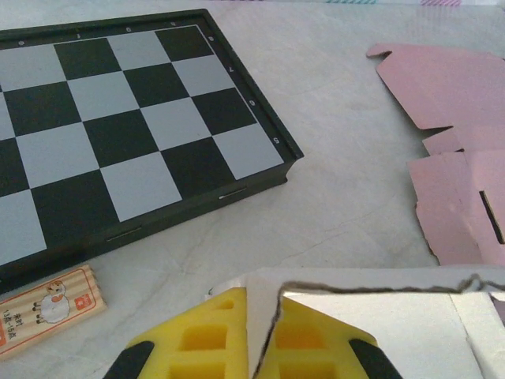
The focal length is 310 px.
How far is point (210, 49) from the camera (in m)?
0.270
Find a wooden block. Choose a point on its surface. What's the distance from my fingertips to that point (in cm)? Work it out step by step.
Where the fingertips would meet: pixel (250, 307), depth ~ 9.3 cm
Wooden block: pixel (46, 309), depth ~ 17.7 cm
Forward = object depth - fingertip depth = 17.7 - 9.3 = 8.4 cm
Right of the fingertips ~ -11.7 cm
Down from the fingertips ~ 3.4 cm
Distance = sqrt(forward**2 + right**2 + down**2) = sqrt(8.4**2 + (-11.7)**2 + 3.4**2) = 14.8 cm
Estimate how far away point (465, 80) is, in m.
0.408
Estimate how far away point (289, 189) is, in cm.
26.9
